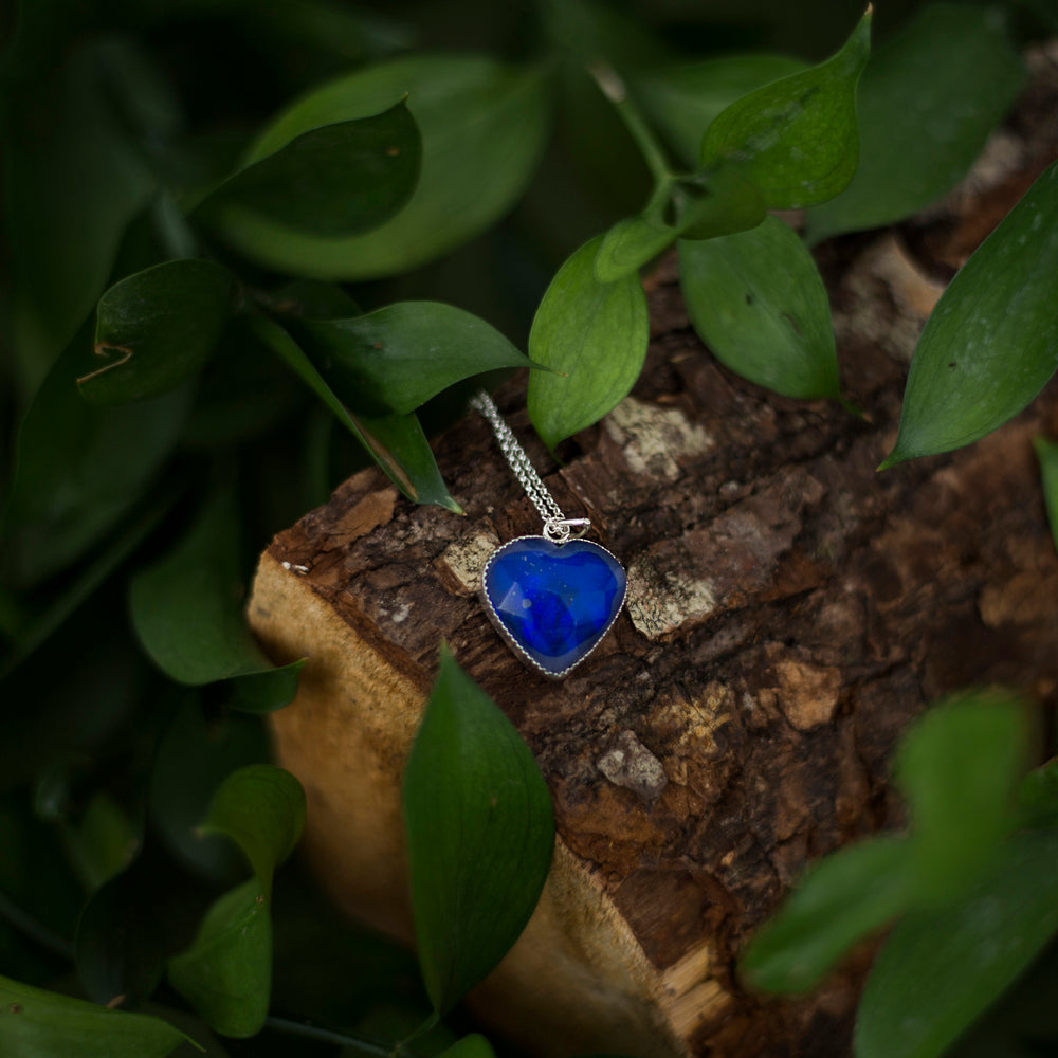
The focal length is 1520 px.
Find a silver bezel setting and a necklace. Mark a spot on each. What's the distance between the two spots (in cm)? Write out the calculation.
Silver bezel setting: at (511, 638), depth: about 18.8 cm
Necklace: at (547, 576), depth: about 18.7 cm
Gap in the image plane: about 0.9 cm
Depth gap = 18.8 - 18.7 = 0.1 cm
Straight-line distance = sqrt(gap in the image plane^2 + depth gap^2) = sqrt(0.9^2 + 0.1^2) = 0.9 cm
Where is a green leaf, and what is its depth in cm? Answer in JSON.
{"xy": [471, 836], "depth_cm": 16.8}
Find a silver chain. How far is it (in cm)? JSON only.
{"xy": [529, 476], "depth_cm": 19.6}
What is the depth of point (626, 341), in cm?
19.0
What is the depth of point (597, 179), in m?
0.253
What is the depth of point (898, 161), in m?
0.215
